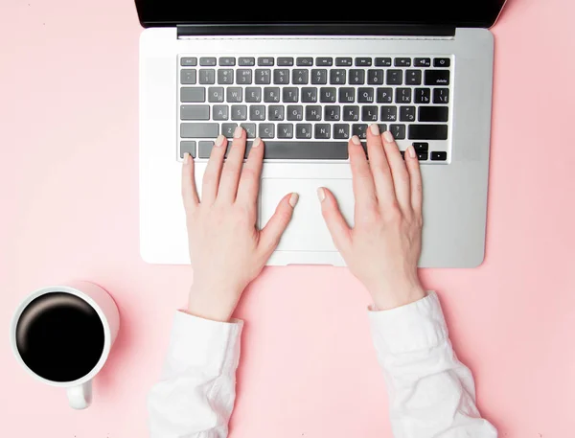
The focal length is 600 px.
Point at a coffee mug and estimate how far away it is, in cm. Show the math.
Location: (65, 336)
Edges: (69, 283), (70, 405)
Span in pixels = sqrt((70 - 69)**2 + (405 - 283)**2) = 122 px
True span ~ 12.3 cm
Distance = focal length * true span / span in pixels = 600 * 12.3 / 122 = 60.5 cm
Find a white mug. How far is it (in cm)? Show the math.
Location: (109, 335)
Edges: (70, 405), (80, 282)
Span in pixels = sqrt((80 - 70)**2 + (405 - 282)**2) = 123 px
True span ~ 12.4 cm
Distance = focal length * true span / span in pixels = 600 * 12.4 / 123 = 60.5 cm
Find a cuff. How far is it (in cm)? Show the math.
Location: (203, 344)
Edges: (169, 348), (239, 341)
Span in pixels = sqrt((239 - 169)**2 + (348 - 341)**2) = 70 px
True span ~ 7.1 cm
Distance = focal length * true span / span in pixels = 600 * 7.1 / 70 = 60.9 cm
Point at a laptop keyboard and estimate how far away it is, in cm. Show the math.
Location: (314, 103)
Edges: (180, 103), (448, 103)
Span in pixels = 448 - 180 = 268 px
True span ~ 26.6 cm
Distance = focal length * true span / span in pixels = 600 * 26.6 / 268 = 59.6 cm
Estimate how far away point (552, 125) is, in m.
0.64
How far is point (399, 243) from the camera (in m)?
0.61
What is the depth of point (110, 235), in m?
0.65
